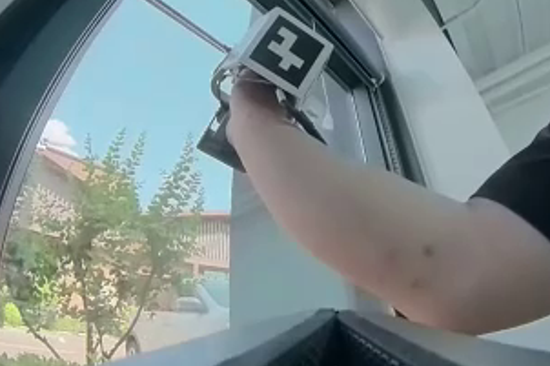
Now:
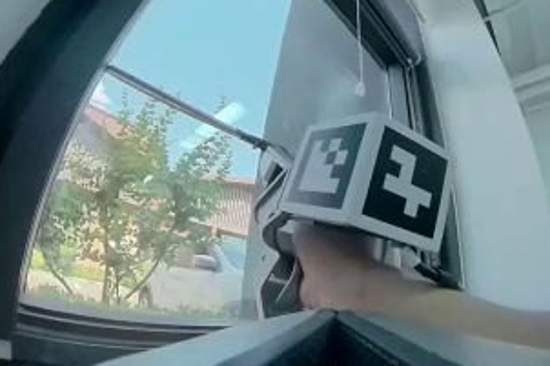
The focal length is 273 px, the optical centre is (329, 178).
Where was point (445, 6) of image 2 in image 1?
[402, 20]
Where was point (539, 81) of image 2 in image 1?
[502, 81]
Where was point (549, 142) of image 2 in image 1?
[517, 139]
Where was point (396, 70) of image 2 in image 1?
[360, 91]
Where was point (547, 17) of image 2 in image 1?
[501, 18]
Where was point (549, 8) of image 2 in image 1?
[501, 9]
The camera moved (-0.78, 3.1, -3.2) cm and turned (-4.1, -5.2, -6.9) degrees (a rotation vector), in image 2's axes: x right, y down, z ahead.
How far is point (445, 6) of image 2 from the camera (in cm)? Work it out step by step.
Match in image 1: (402, 20)
Lens distortion: too large to triangulate
Depth ≈ 91.4 cm
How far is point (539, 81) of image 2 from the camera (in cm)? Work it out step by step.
Match in image 1: (502, 81)
Lens distortion: too large to triangulate
Depth ≈ 167.4 cm
